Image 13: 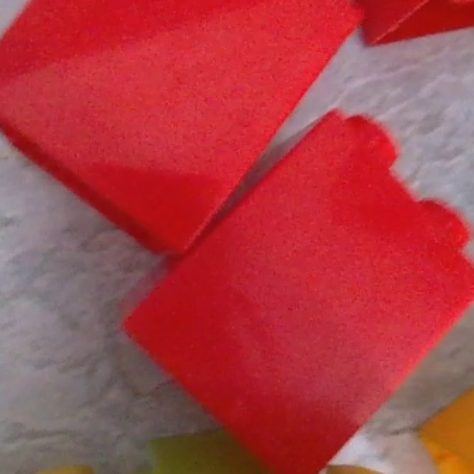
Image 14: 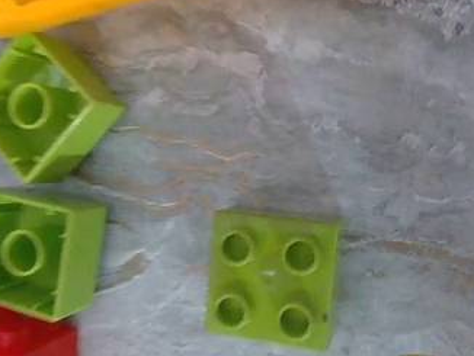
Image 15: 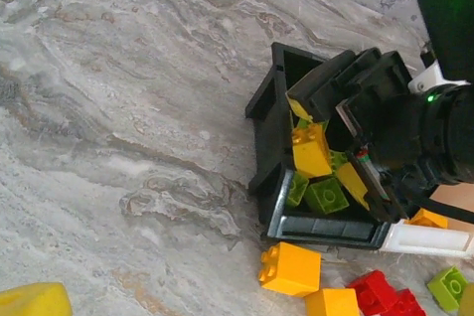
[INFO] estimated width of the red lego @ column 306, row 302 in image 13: 3.8 cm
